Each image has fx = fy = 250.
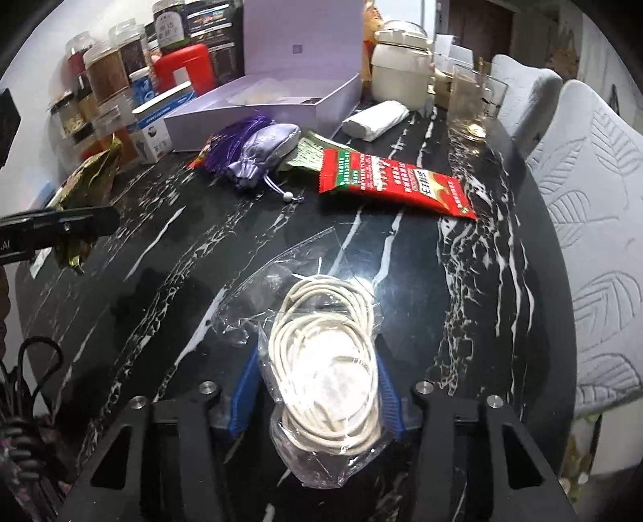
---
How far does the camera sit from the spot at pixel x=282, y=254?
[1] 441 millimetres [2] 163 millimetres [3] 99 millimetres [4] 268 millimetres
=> [2] 163 millimetres
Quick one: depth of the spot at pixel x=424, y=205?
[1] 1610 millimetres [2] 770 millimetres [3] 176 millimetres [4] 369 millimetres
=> [3] 176 millimetres
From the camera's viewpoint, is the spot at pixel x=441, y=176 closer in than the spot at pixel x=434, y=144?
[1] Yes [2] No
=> [1] Yes
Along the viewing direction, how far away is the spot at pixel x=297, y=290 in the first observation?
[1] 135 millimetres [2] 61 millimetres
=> [1] 135 millimetres
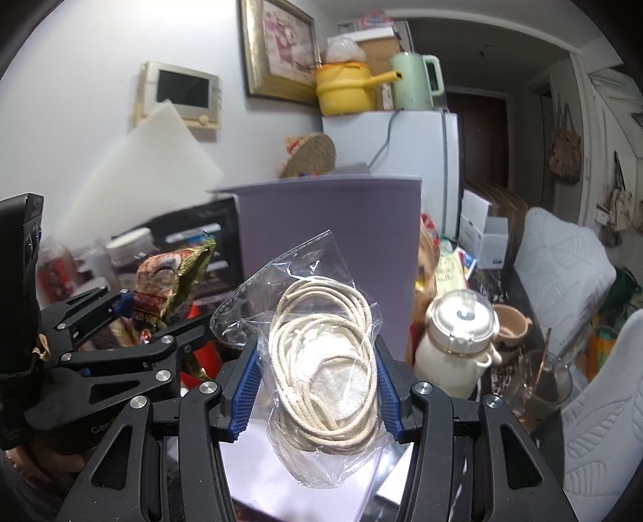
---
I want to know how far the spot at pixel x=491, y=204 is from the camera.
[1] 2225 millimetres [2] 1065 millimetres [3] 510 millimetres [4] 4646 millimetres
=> [3] 510 millimetres
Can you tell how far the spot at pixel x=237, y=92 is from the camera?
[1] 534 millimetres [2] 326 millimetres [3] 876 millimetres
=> [1] 534 millimetres
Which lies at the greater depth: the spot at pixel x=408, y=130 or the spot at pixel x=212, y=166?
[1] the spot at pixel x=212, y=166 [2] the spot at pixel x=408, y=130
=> [2] the spot at pixel x=408, y=130
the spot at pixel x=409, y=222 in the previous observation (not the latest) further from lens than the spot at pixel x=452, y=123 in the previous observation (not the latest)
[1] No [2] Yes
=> [1] No
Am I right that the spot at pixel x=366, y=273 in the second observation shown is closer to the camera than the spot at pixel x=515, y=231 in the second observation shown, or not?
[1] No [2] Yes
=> [2] Yes
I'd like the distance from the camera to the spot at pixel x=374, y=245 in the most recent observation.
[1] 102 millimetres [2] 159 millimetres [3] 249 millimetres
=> [3] 249 millimetres
